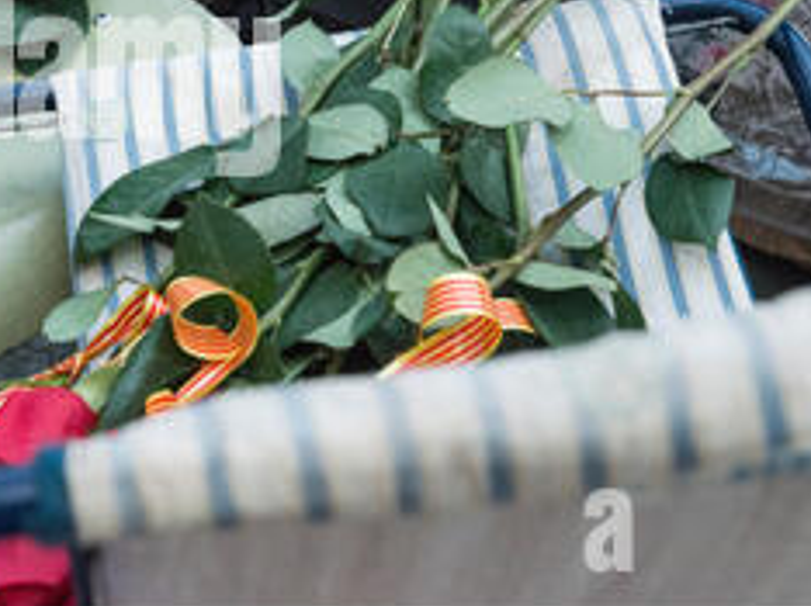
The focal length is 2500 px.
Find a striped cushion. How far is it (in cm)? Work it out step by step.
Position in the image: (254, 91)
Opposite edges: (60, 119), (733, 244)
Apparent size = √((733 − 60)² + (244 − 119)²) = 685 px
Physical size ≈ 37.6 cm
Depth = focal length × physical size ÷ apparent size = 2500 × 37.6 ÷ 685 = 137.2 cm
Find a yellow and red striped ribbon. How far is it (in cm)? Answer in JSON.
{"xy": [64, 368], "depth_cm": 126.8}
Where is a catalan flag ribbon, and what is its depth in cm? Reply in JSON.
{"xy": [126, 341], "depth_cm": 125.6}
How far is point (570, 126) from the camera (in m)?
1.25
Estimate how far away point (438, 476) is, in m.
0.82
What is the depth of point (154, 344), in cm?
122.2
